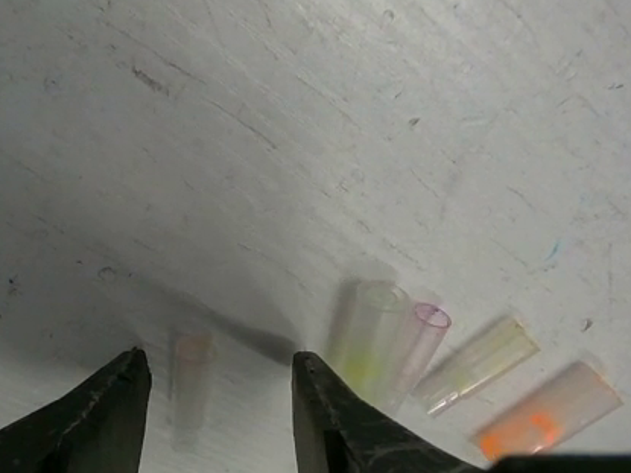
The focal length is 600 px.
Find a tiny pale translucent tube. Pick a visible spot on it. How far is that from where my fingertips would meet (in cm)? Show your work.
Where the fingertips would meet: pixel (216, 363), depth ≈ 14.9 cm
Tiny pale translucent tube: pixel (575, 397), depth ≈ 17.1 cm
Ahead = object depth − fingertip depth = 17.1 − 14.9 = 2.2 cm
Right of the fingertips ≈ 10.3 cm
Down from the fingertips ≈ 1.2 cm
Total distance = √(ahead² + right² + down²) = √(2.2² + 10.3² + 1.2²) = 10.6 cm
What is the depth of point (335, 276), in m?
0.142
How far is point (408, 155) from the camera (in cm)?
12.6
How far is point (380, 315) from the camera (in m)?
0.150
